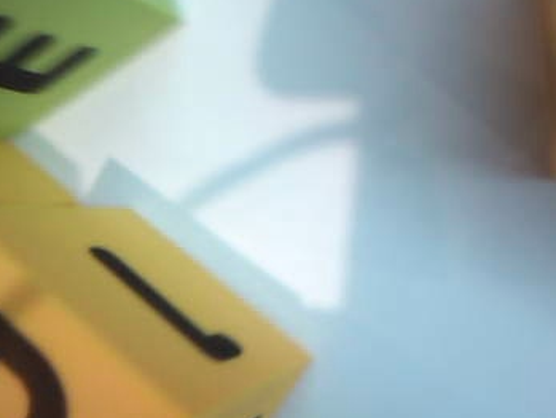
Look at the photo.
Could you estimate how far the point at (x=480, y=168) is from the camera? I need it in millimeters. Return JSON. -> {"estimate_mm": 130}
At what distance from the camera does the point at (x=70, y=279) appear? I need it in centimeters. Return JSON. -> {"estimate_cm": 10.8}
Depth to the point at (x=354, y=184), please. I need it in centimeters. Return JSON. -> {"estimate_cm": 13.7}
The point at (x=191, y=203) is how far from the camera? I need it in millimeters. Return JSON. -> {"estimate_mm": 147}
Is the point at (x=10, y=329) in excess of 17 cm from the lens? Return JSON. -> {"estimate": false}
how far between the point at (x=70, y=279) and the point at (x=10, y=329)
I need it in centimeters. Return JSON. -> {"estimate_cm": 1.1}
